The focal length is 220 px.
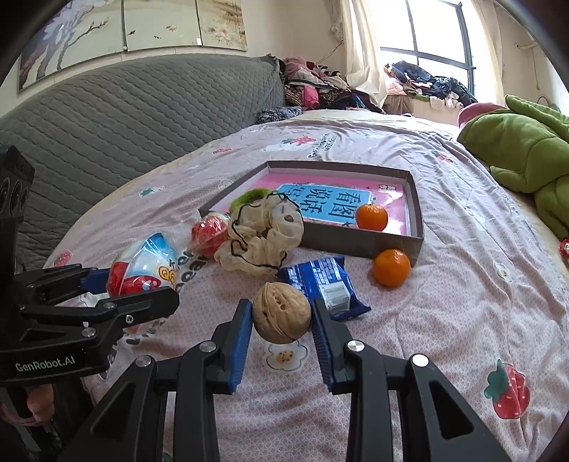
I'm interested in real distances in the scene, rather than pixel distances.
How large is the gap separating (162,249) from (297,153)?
0.502 m

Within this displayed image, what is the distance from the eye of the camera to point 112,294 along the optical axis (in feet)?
0.352

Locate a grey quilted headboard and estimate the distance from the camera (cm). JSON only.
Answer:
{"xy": [124, 117], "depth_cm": 55.8}

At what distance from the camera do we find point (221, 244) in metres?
0.213

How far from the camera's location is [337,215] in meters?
0.293

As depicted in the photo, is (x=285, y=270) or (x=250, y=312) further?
(x=285, y=270)

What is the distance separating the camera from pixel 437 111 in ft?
5.655

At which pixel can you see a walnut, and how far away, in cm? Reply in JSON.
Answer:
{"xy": [282, 312], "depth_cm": 10.4}

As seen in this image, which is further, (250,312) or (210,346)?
(250,312)

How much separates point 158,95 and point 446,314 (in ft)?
3.656

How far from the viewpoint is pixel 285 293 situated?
0.111 meters

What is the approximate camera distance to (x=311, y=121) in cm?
86.4

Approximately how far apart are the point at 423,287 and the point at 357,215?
0.379 ft

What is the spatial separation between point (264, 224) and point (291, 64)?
2.129 m

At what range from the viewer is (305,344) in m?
0.159

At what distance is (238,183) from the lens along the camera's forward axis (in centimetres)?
38.3

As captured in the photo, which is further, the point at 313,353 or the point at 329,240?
the point at 329,240

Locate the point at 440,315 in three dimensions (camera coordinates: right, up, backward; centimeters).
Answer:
(13.9, -5.9, -14.8)

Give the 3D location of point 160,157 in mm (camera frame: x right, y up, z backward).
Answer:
(-505, 377, -747)
